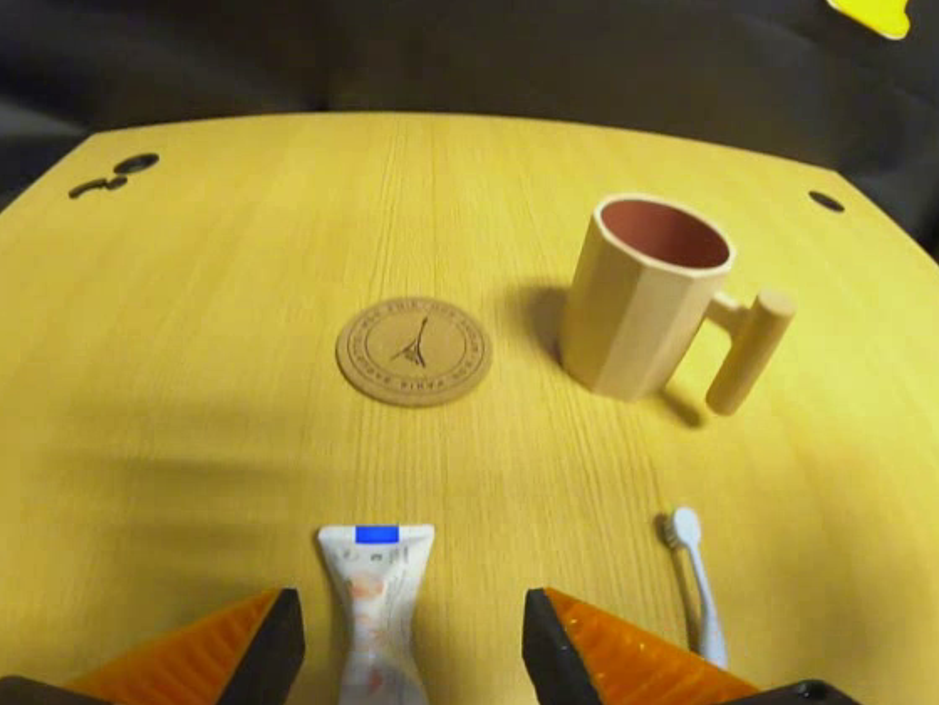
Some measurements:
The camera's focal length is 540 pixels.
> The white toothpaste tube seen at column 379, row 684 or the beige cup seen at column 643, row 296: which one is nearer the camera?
white toothpaste tube
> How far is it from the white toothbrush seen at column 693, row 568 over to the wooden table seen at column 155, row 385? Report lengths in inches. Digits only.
12.0
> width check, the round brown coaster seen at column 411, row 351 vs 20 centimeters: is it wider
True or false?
false
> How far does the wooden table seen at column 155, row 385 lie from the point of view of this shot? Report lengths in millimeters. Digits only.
285
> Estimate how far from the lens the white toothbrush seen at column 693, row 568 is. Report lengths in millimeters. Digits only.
212
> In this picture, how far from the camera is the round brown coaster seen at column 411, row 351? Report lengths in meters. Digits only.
0.309
